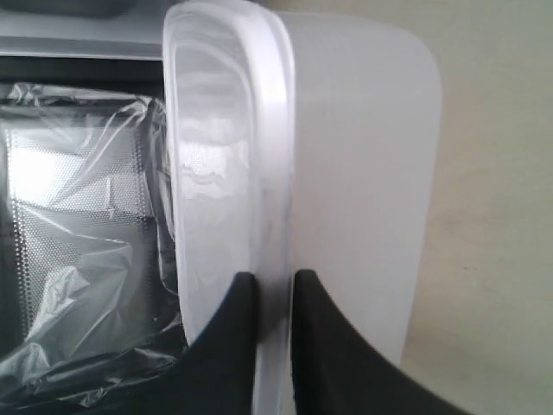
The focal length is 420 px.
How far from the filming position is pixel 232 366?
7.2 centimetres

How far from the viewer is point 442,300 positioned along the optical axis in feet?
0.561

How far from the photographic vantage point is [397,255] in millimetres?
180

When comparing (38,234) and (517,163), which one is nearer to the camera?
(517,163)

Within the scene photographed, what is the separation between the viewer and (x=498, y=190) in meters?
0.144

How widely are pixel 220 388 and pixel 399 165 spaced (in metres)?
0.129

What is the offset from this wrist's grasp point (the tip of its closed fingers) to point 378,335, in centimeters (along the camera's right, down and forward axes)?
(4.4, 3.1, 6.9)

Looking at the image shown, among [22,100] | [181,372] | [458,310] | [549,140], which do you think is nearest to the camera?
[181,372]

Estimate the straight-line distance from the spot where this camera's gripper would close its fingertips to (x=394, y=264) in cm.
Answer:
7.8

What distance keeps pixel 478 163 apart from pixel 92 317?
1.148ft

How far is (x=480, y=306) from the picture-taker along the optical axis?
15.4 cm

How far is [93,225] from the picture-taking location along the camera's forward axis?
0.393 metres

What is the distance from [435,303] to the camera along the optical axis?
6.86 inches

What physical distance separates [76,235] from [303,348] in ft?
1.136

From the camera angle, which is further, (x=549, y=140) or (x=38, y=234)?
(x=38, y=234)

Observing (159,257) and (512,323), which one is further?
(159,257)

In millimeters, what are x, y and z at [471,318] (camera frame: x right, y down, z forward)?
(72, 48, 158)

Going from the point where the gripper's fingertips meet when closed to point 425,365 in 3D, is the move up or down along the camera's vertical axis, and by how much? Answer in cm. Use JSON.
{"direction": "down", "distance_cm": 4.1}

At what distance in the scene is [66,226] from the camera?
387 mm

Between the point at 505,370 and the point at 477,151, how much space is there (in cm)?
7.5

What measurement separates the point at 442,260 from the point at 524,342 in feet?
0.131

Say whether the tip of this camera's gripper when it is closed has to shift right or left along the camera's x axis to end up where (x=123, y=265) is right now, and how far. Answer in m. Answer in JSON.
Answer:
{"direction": "left", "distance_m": 0.142}

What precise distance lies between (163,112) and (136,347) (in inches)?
8.66

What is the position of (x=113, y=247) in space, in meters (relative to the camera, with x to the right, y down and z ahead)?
(-0.149, 0.054, 0.395)

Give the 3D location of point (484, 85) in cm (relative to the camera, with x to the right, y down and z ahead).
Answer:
(7.1, -3.5, 14.7)

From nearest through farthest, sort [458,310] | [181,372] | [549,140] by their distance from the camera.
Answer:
[181,372] → [549,140] → [458,310]

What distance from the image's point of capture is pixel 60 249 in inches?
15.09
